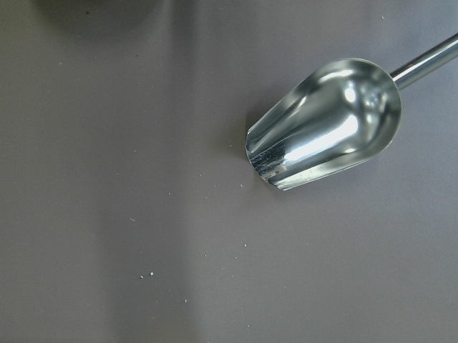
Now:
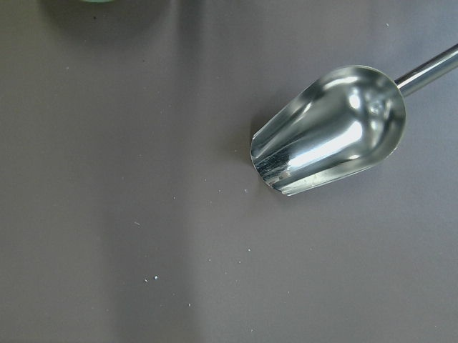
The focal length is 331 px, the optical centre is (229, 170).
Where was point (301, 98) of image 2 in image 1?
[296, 92]
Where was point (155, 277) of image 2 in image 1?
[151, 273]
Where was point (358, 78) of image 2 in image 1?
[353, 71]
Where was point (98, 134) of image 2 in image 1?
[92, 130]
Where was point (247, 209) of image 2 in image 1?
[243, 204]
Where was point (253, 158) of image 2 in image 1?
[249, 152]
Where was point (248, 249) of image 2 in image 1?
[244, 244]
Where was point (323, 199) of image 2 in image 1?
[319, 193]
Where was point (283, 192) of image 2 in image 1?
[278, 187]
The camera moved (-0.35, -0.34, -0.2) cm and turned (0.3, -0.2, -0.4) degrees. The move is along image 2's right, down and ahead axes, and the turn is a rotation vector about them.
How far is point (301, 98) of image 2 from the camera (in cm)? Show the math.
Match in image 1: (296, 92)
Lens distortion: small
With the camera's turn undone = (296, 92) rotated by (-0.3, 0.2, 0.4) degrees = (298, 94)
Disparity in y = 94 - 98 = -4 px, too small to triangulate
Depth by eye ≈ 31.6 cm
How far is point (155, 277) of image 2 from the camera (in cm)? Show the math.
Match in image 1: (151, 273)
Lens distortion: small
With the camera's turn undone = (151, 273) rotated by (-0.3, 0.2, 0.4) degrees = (151, 274)
Disparity in x = 151 - 155 = -4 px, too small to triangulate
Depth by eye ≈ 34.8 cm
